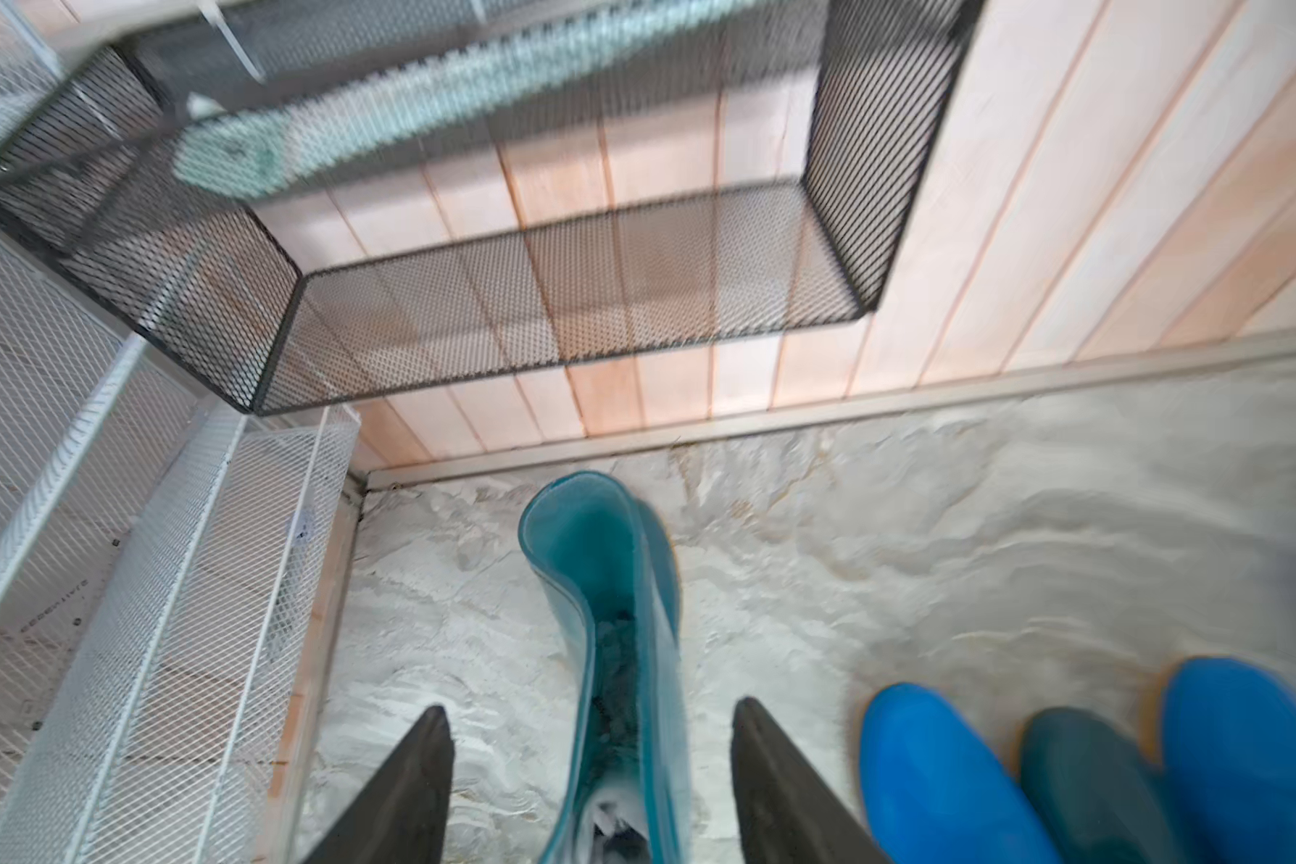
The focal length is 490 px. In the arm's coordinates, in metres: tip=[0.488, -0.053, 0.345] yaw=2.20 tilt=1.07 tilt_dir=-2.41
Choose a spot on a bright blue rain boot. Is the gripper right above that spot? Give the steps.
Bright blue rain boot: pixel (949, 813)
Where the gripper would land: (673, 774)
Gap right in the image ≈ 0.163 m
Gap up in the image ≈ -0.021 m
Image right, in the arm's axes = (cos(yaw), sin(yaw)) = (cos(2.20), sin(2.20)) = (-0.589, 0.808)
Image up, in the arm's axes = (-sin(yaw), cos(yaw)) = (-0.808, -0.589)
Move = gap right × image right + gap up × image up = 0.163 × (-0.589, 0.808) + (-0.021) × (-0.808, -0.589) = (-0.079, 0.144) m
New position = tip + move = (0.488, -0.053) + (-0.079, 0.144) = (0.409, 0.091) m
Length of the move = √((-0.079)² + 0.144²) = 0.164 m
Lined up (within 0.02 m)? 0.164 ≥ 0.02, so no
